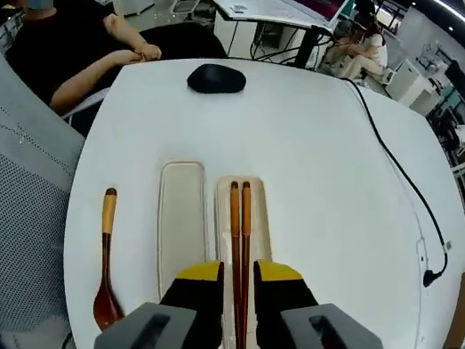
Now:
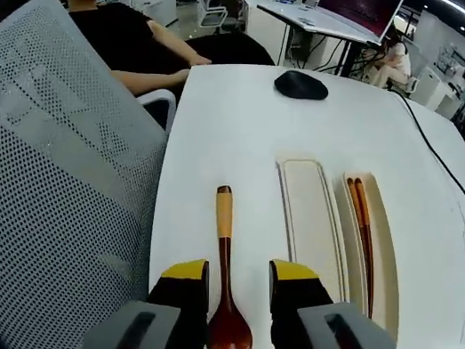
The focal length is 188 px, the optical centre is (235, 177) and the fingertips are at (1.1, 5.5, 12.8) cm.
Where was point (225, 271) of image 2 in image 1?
[105, 262]
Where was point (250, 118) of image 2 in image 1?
[150, 120]
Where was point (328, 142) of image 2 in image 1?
[229, 141]
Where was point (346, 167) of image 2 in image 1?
[239, 171]
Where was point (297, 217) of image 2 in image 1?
[167, 220]
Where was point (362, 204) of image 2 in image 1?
[244, 211]
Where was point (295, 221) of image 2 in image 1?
[165, 224]
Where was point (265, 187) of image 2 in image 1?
[144, 189]
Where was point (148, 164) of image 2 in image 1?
[66, 168]
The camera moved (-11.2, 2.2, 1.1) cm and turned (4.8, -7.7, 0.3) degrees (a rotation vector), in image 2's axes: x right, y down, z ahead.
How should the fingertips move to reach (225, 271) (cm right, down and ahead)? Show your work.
Match in image 1: (105, 262)
Lens distortion: too large to triangulate
Depth by eye ≈ 15.3 cm
Right of the camera ≈ -0.9 cm
Down from the camera ≈ 8.4 cm
From the fingertips = (right, down, depth) − fingertips = (-0.9, 8.4, 15.3) − (1.1, 5.5, 12.8) = (-2.0, 2.9, 2.5) cm
Would closing now pinch that exact spot? no
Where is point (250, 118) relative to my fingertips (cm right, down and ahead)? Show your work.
Match in image 1: (150, 120)
Lens distortion: too large to triangulate
Depth by eye ≈ 26.1 cm
Right of the camera ≈ 2.1 cm
Down from the camera ≈ -8.5 cm
From the fingertips = (right, down, depth) − fingertips = (2.1, -8.5, 26.1) − (1.1, 5.5, 12.8) = (1.0, -14.0, 13.3) cm
Would closing now pinch that exact spot? no
